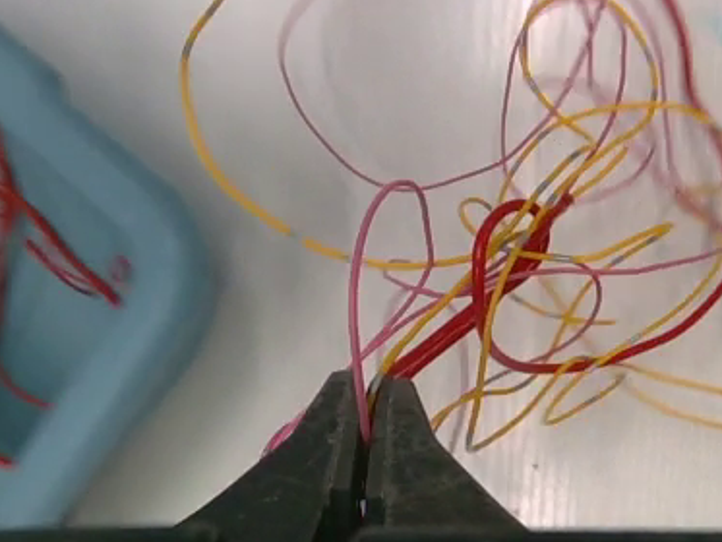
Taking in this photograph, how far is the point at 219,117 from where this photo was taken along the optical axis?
1.103 ft

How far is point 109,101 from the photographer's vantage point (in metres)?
0.359

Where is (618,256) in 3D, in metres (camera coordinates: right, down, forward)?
(0.093, -0.005, 0.269)

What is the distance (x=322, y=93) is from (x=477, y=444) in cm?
15.5

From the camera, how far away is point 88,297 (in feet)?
1.129

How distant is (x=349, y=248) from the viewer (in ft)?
1.010

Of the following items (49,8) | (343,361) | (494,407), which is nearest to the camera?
(494,407)

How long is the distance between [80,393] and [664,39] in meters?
0.232

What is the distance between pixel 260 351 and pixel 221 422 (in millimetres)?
35

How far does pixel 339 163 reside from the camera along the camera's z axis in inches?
12.31

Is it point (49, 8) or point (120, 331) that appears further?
point (49, 8)

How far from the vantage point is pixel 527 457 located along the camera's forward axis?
27.4 cm

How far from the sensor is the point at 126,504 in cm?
33.6

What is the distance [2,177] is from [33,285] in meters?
0.059

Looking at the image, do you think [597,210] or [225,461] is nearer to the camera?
[597,210]

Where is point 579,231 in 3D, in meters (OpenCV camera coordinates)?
(0.080, -0.014, 0.275)

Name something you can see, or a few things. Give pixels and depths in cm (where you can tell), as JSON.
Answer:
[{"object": "single pink cable", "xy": [357, 275]}, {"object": "tray", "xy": [150, 285], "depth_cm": 22.9}]

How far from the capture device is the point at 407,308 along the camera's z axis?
0.972ft
